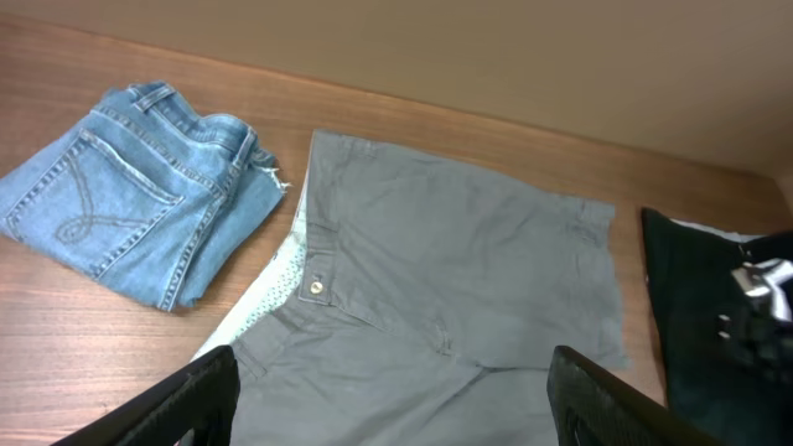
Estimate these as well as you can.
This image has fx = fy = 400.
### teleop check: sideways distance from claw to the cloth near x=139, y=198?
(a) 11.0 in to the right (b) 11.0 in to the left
(b)

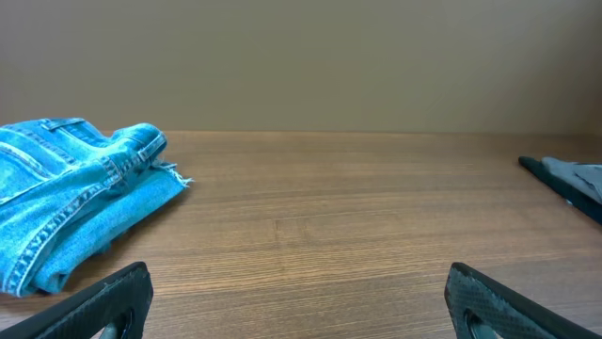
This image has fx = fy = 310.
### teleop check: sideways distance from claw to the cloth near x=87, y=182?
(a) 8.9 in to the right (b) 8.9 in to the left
(b)

